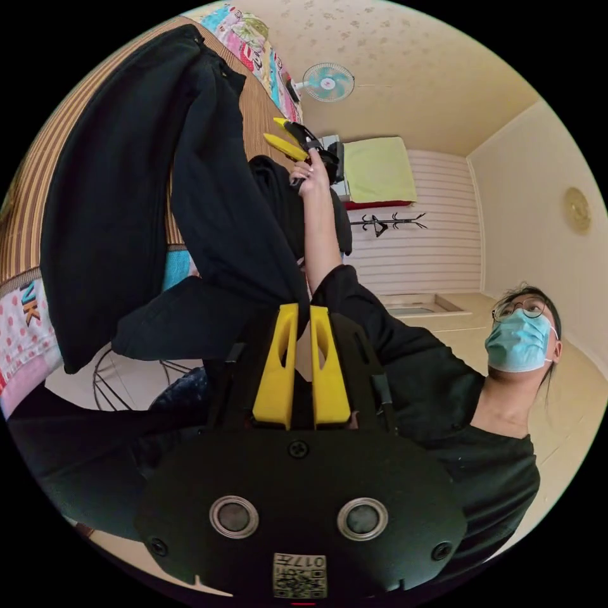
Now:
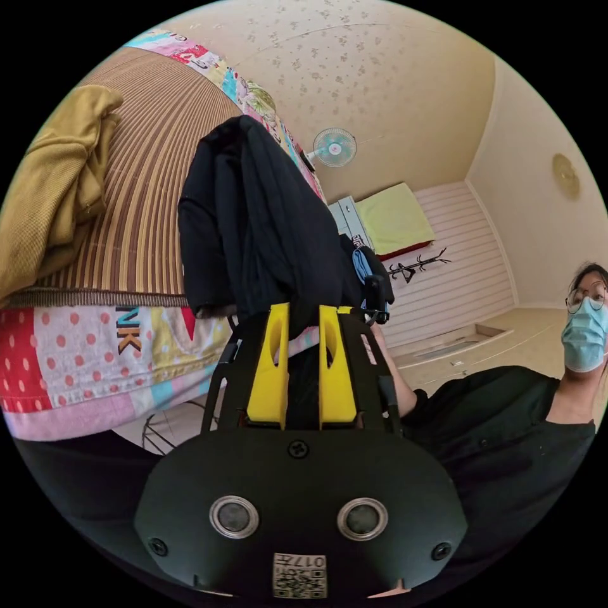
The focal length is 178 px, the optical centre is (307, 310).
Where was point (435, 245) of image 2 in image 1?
[415, 207]
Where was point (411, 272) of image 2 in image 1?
[384, 227]
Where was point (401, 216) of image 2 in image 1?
[386, 169]
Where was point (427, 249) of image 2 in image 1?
[405, 209]
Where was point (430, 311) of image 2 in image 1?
[393, 270]
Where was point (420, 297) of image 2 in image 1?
[387, 254]
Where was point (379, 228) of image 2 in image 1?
[360, 175]
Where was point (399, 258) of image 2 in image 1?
[375, 210]
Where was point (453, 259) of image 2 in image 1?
[429, 227]
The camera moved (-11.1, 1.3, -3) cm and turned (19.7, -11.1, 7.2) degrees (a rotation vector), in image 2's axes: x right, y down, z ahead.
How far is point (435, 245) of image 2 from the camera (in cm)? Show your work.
Same point in image 1: (415, 207)
Lens distortion: too large to triangulate
Depth by eye: about 231.0 cm
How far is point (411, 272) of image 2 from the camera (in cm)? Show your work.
Same point in image 1: (384, 227)
Lens distortion: too large to triangulate
Depth by eye: about 243.5 cm
